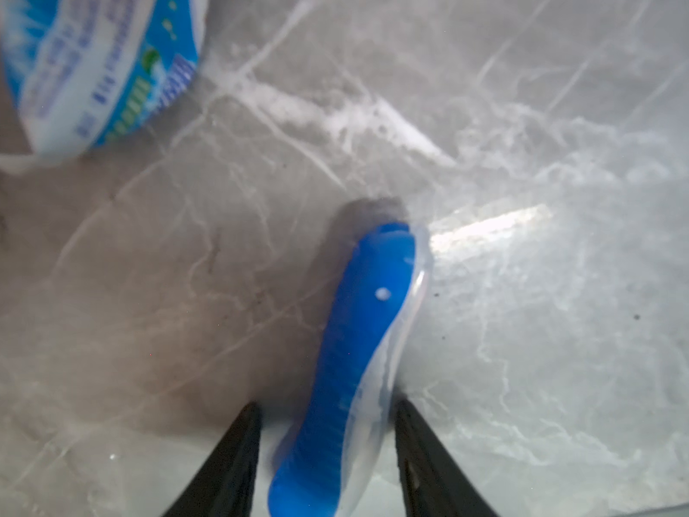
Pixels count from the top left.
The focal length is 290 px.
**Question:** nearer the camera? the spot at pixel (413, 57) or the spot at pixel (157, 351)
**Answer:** spot at pixel (413, 57)

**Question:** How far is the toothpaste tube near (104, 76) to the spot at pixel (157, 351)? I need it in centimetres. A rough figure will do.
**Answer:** 7

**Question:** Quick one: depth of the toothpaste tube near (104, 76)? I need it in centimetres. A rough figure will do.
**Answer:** 5

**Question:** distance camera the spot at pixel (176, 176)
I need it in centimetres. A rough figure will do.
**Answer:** 7

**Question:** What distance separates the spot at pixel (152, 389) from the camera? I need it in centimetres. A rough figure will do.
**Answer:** 9

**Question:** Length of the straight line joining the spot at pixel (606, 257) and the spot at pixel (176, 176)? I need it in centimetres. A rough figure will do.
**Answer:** 11

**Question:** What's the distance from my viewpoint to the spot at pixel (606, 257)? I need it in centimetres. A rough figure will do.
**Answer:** 8

